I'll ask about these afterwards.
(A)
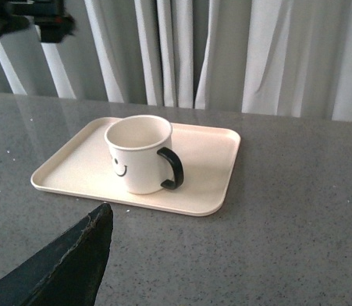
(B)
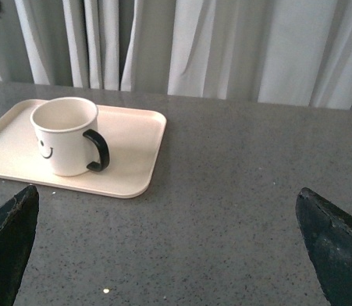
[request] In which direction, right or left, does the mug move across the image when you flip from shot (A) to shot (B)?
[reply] left
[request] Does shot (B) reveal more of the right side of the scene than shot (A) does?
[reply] yes
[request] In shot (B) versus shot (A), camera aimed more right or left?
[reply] right
